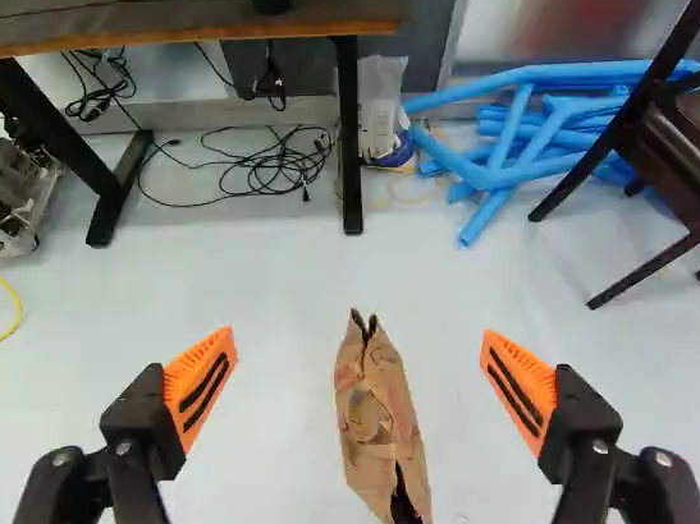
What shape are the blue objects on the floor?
Long, thin tubes
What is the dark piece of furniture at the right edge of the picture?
A chair
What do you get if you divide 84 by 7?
84 divided by 7 is 12.
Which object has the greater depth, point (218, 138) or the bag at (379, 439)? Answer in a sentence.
It's point (218, 138).
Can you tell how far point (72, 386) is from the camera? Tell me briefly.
Depth: 84.1 centimeters.
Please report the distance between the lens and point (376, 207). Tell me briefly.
Roughly 113.9 centimeters from the viewpoint.
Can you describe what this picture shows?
A gripper with orange fingers is over a crumpled brown paper item on a pale floor, with a desk, tangled black cables, blue tubes and a dark chair behind it.
